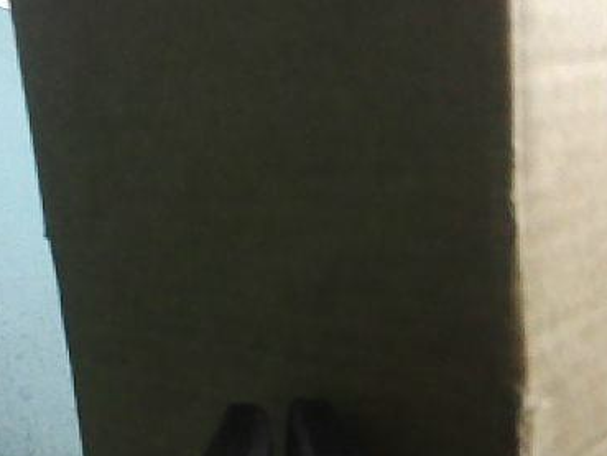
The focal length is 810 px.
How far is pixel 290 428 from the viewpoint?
108 mm

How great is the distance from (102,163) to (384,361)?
65 millimetres

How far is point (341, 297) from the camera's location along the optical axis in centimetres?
11.5

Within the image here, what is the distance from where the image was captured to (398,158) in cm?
10.6

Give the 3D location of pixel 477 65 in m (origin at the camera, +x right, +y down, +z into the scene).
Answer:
(0.020, -0.019, 0.097)

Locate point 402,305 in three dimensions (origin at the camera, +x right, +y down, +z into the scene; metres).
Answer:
(0.013, 0.010, 0.108)

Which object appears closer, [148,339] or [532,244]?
[532,244]

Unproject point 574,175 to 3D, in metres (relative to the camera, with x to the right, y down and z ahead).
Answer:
(0.035, -0.007, 0.108)

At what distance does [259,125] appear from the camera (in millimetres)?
120

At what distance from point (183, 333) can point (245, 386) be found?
16 mm

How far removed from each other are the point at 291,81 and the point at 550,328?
4.8cm

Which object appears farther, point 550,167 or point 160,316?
point 160,316

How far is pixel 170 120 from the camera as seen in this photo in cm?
13.2

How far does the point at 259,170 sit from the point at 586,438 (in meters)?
0.060

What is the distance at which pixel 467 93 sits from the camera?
98 mm

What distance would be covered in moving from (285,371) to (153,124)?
1.82 inches

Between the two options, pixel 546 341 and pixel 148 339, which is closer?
pixel 546 341

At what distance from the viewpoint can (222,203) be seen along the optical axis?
5.02 inches

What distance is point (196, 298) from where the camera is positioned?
0.443ft

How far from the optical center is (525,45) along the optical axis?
0.097 m

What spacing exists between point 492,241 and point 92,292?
0.085 meters
